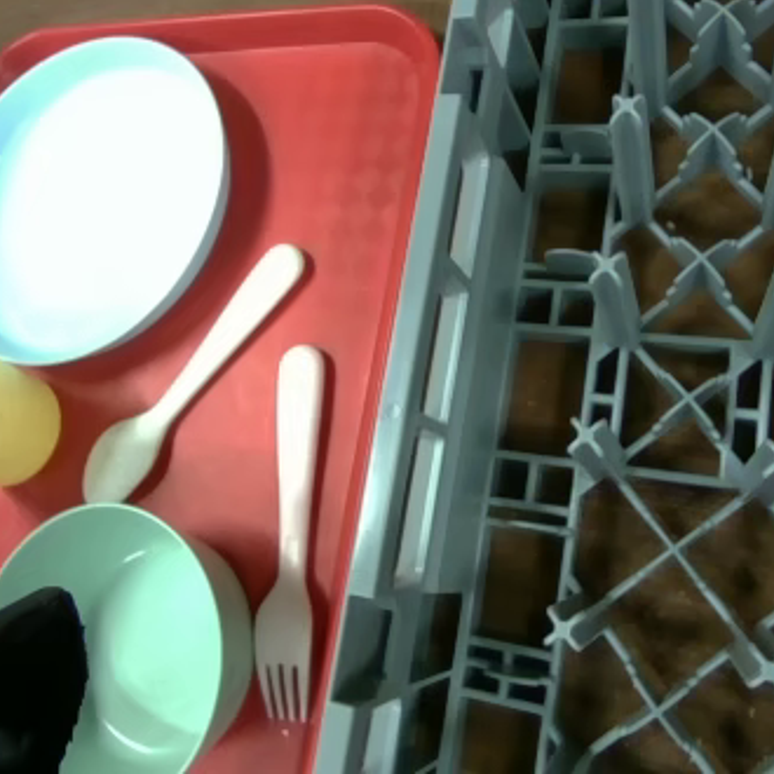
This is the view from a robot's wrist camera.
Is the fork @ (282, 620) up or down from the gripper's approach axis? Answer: Down.
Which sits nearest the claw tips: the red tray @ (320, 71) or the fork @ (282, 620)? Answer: The fork.
